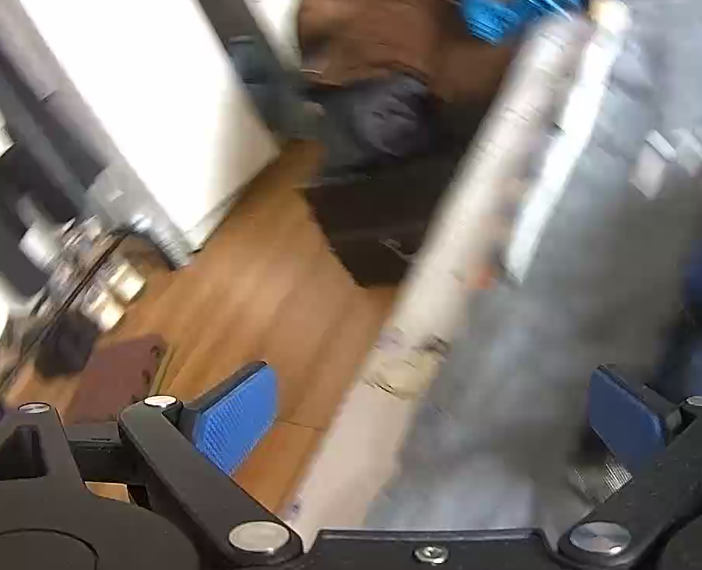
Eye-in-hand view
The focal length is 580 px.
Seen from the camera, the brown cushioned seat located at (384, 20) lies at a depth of 36.0 inches.
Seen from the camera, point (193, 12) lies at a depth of 58.0 inches.
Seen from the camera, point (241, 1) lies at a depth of 62.9 inches.
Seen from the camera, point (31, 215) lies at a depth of 57.3 inches.
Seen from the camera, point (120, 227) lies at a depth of 65.3 inches.
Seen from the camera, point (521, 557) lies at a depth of 2.4 inches.
